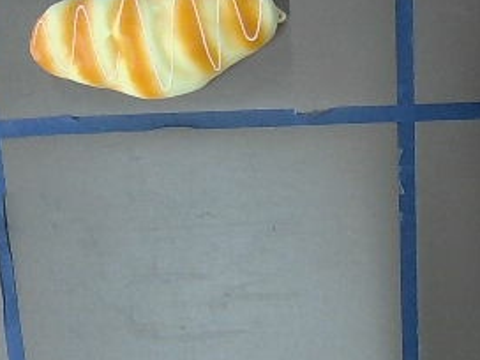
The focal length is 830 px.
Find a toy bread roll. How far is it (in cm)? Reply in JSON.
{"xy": [161, 37], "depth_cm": 43.0}
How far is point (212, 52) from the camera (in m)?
0.433
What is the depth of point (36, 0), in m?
0.459
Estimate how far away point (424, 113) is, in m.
0.472
